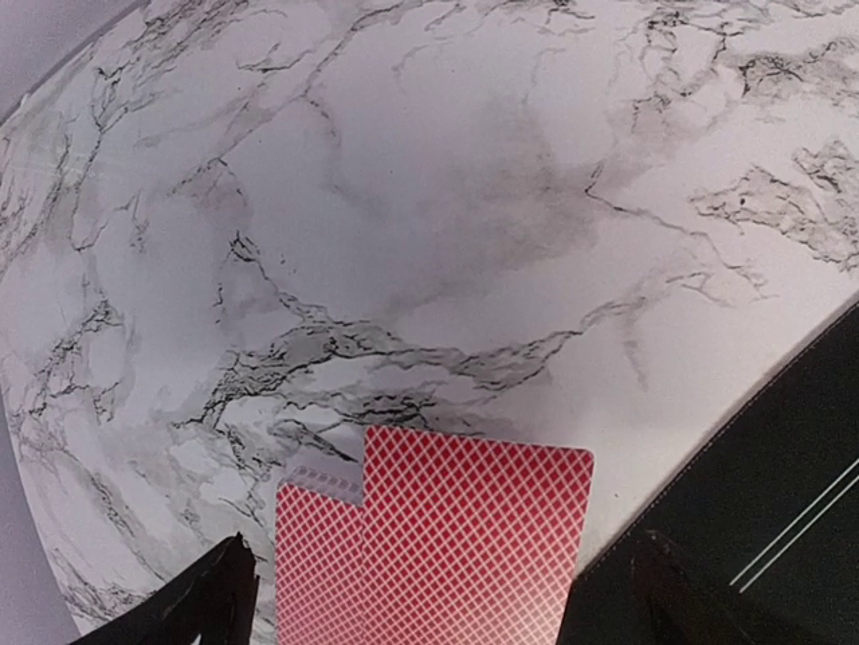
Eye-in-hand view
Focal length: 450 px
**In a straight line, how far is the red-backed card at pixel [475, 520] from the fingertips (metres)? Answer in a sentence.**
The red-backed card at pixel [475, 520] sits 0.027 m from the gripper's fingertips.

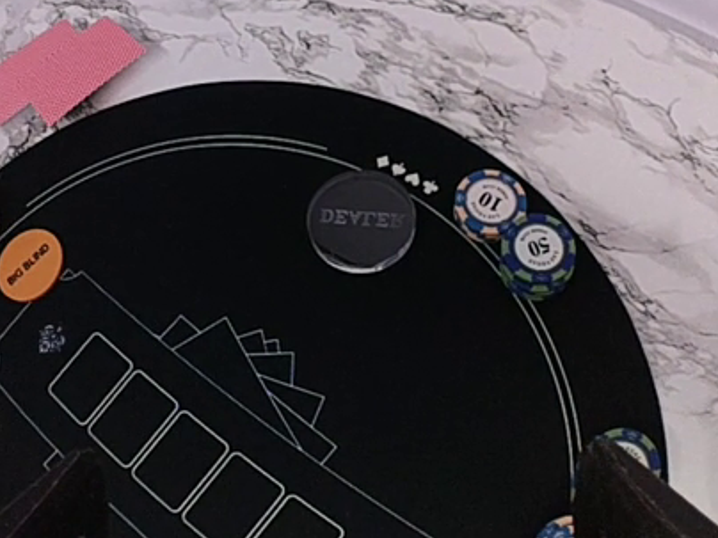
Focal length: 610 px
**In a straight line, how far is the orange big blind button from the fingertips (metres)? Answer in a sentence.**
The orange big blind button sits 0.316 m from the gripper's fingertips.

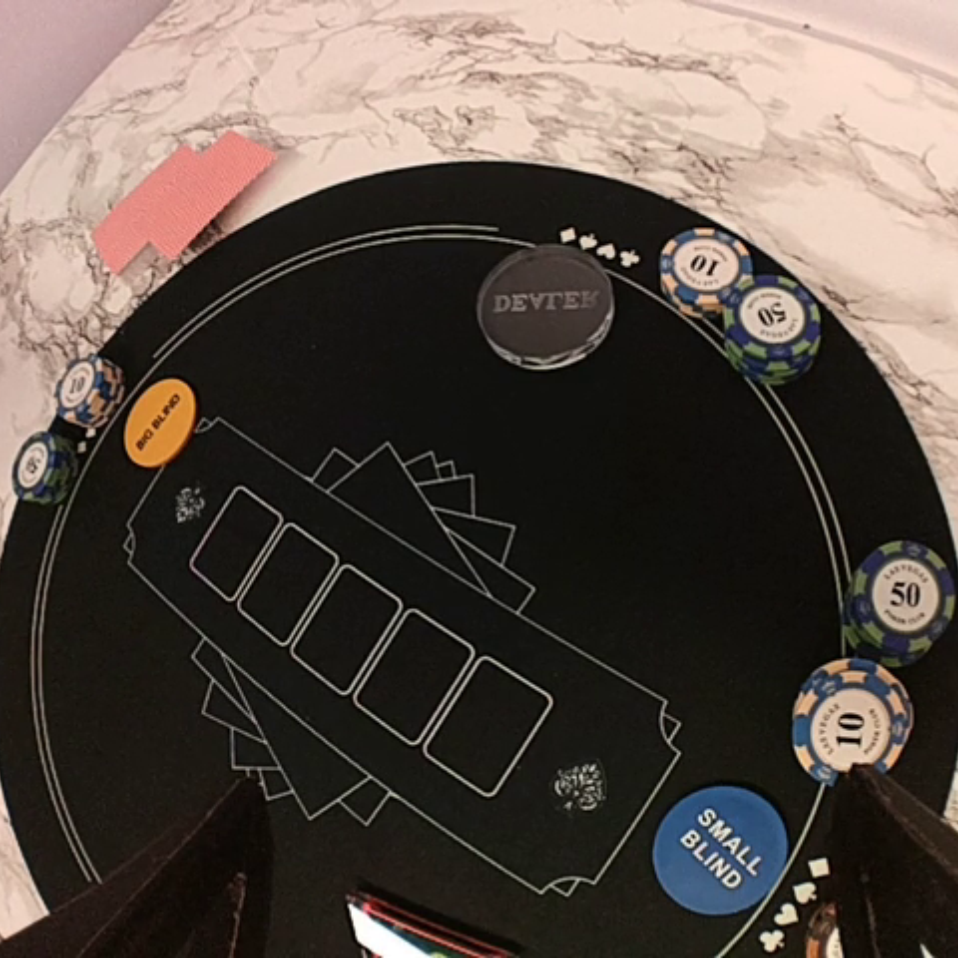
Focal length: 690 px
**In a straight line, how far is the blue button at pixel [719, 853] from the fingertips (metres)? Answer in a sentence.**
The blue button at pixel [719, 853] sits 0.157 m from the gripper's fingertips.

